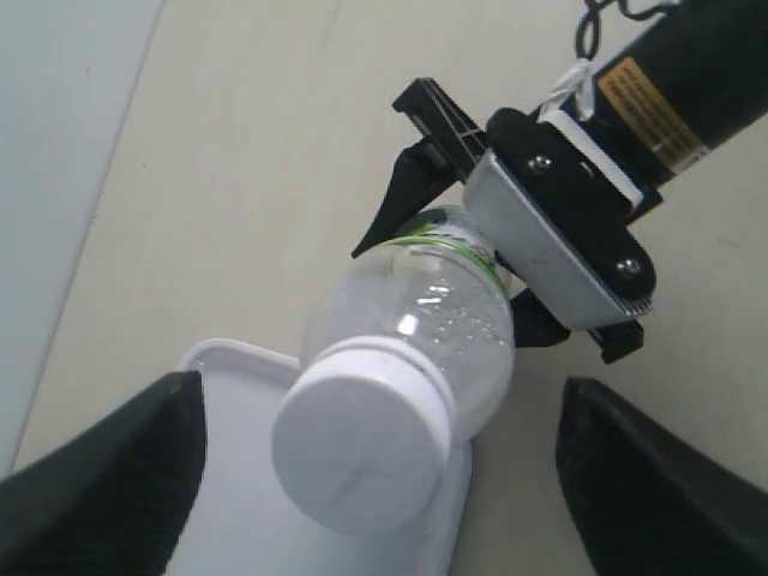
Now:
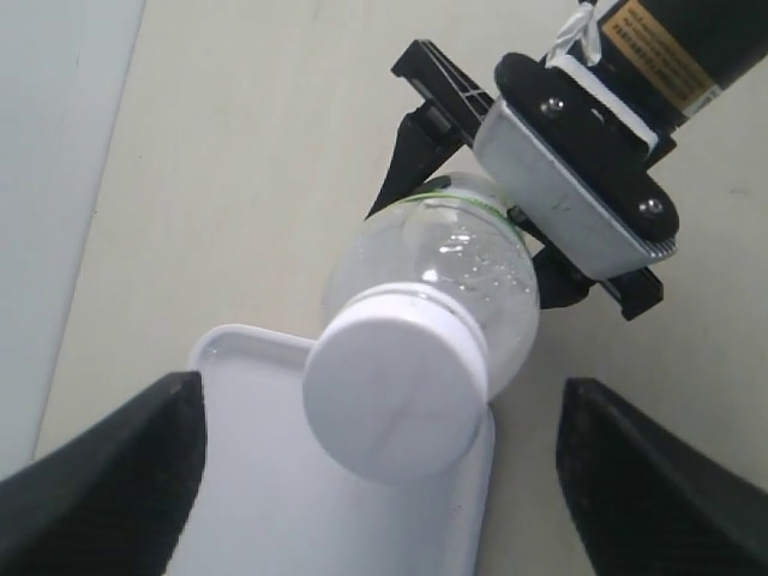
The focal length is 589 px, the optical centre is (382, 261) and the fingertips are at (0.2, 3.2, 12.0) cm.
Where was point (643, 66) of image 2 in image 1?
[635, 123]
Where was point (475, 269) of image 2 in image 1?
[451, 322]
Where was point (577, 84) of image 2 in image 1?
[567, 140]
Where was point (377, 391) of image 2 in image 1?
[342, 447]
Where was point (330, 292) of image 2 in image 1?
[310, 332]
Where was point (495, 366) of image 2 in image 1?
[463, 417]
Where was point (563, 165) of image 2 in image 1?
[546, 220]
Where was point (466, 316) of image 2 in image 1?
[435, 374]
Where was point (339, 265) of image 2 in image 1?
[321, 306]
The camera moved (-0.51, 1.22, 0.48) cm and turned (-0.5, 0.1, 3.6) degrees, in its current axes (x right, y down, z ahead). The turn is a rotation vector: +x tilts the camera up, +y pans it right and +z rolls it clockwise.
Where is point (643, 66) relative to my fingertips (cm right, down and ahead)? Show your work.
Match in image 1: (635, 123)
Lens distortion: small
With the camera's turn undone = (635, 123) rotated by (0.5, -0.1, -3.6) degrees = (625, 102)
Shift in y = 102 - 66 = 36 px
Pixels from centre = 102 - 261 = -159 px
Depth = (focal length * move down - pixels from centre * move ahead) / shift = (589 * 1.22 - (-159) * 0.48) / 36 = (718.58 - (-76.32)) / 36 = 794.9 / 36 = 22.1 cm
Right of the camera = (x - centre x) * depth / focal length = (643 - 382) * 22.1 / 589 = 9.8 cm
Down from the camera = (y - centre y) * depth / focal length = (66 - 261) * 22.1 / 589 = -7.3 cm
From the fingertips = (right, down, depth) - fingertips = (9.8, -7.3, 22.1) - (0.2, 3.2, 12.0) = (9.6, -10.5, 10.1) cm
Would closing now pinch that exact spot? no
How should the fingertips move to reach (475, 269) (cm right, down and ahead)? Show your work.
Match in image 1: (451, 322)
Lens distortion: small
With the camera's turn undone = (451, 322) rotated by (0.5, -0.1, -3.6) degrees = (453, 312)
Shift in y = 312 - 269 = 43 px
Pixels from centre = 312 - 261 = 51 px
Depth = (focal length * move down - pixels from centre * move ahead) / shift = (589 * 1.22 - 51 * 0.48) / 43 = (718.58 - 24.48) / 43 = 694.1 / 43 = 16.1 cm
Right of the camera = (x - centre x) * depth / focal length = (475 - 382) * 16.1 / 589 = 2.5 cm
Down from the camera = (y - centre y) * depth / focal length = (269 - 261) * 16.1 / 589 = 0.2 cm
From the fingertips = (right, down, depth) - fingertips = (2.5, 0.2, 16.1) - (0.2, 3.2, 12.0) = (2.3, -3.0, 4.1) cm
Would closing now pinch that exact spot? no
